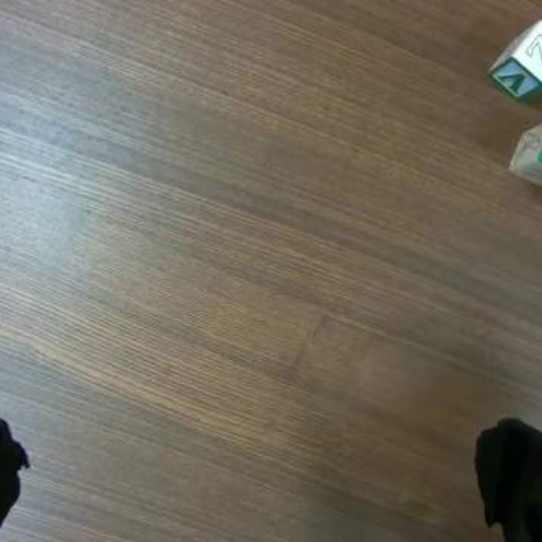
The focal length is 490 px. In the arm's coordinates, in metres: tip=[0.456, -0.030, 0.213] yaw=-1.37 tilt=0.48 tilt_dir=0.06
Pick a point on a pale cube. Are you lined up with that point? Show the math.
Pale cube: at (536, 54)
Where the gripper would land: (229, 329)
Gap right in the picture: about 0.191 m
Gap up in the picture: about 0.175 m
Picture right, in the arm's axes = (cos(yaw), sin(yaw)) = (cos(-1.37), sin(-1.37)) = (0.199, -0.980)
Picture up, in the arm's axes = (-sin(yaw), cos(yaw)) = (0.980, 0.199)
Move = gap right * picture right + gap up * picture up = 0.191 * (0.199, -0.980) + 0.175 * (0.980, 0.199) = (0.210, -0.152) m
Goal = tip + move = (0.456, -0.030) + (0.210, -0.152) = (0.666, -0.182) m
Distance to move = sqrt(0.210^2 + (-0.152)^2) = 0.259 m
Lined up (within 0.02 m)? 0.259 >= 0.02, so no
